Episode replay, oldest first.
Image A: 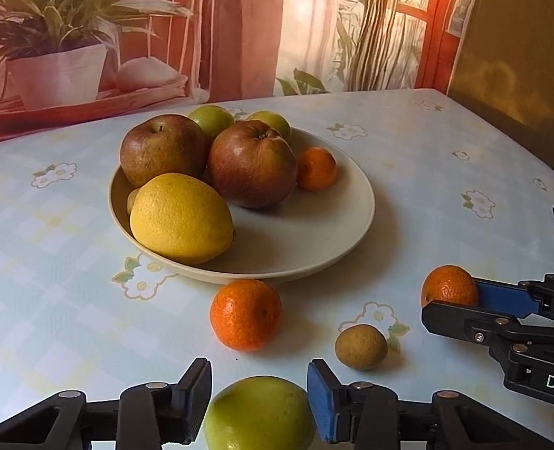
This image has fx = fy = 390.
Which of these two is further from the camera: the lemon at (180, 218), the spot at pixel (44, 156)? the spot at pixel (44, 156)
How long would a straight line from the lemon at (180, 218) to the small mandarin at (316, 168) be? 13.1 centimeters
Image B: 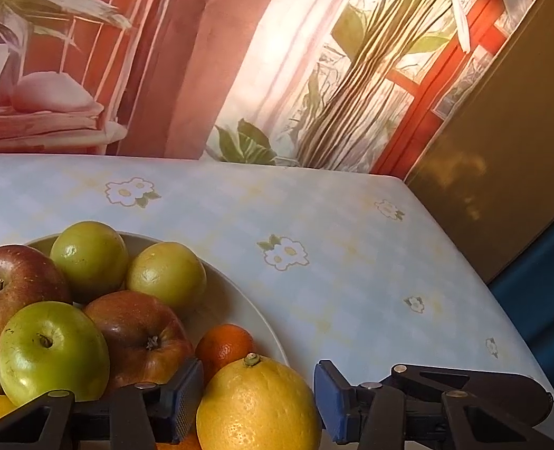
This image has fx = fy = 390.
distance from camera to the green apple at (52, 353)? 11.0 centimeters
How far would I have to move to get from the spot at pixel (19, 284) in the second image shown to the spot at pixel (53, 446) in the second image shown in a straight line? 10.9 centimeters
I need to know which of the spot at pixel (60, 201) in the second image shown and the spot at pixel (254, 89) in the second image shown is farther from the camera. the spot at pixel (254, 89) in the second image shown
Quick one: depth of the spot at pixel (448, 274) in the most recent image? 42.5 centimeters
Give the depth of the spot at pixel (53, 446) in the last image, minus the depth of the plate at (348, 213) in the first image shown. -23.5 centimeters
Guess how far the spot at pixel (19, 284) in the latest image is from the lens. 14.3 centimeters
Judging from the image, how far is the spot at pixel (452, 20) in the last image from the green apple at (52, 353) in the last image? 59.0 centimeters
